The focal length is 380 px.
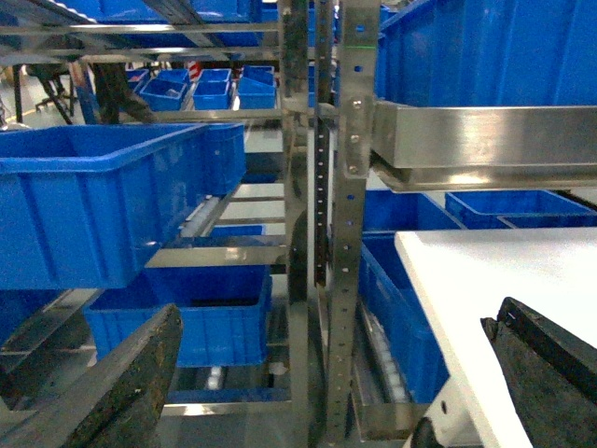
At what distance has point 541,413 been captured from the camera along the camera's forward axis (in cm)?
8.4

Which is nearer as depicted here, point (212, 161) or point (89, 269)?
point (89, 269)

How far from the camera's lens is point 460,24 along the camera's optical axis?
0.449 metres

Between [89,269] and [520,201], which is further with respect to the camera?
[520,201]

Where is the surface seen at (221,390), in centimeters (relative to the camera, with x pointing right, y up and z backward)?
(-20.0, -36.7, -88.0)

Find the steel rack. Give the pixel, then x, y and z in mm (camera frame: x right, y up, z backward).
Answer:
(350, 187), at (70, 76, -617)

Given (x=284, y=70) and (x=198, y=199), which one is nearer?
(x=284, y=70)

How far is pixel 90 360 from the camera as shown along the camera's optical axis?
114.2cm

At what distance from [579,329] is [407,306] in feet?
1.186

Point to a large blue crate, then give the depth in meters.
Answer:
(85,200), 0.436 meters

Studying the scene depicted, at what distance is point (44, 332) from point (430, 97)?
114.7cm

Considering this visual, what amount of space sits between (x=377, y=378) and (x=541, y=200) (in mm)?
1080

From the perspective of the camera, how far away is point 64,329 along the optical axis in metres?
1.010

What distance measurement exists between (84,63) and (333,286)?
997mm

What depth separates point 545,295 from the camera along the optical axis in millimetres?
436

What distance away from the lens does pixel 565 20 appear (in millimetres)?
416

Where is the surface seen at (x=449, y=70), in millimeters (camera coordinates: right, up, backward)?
(185, 214, -489)

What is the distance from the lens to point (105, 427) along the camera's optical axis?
0.068 m

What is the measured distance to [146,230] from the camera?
554 millimetres
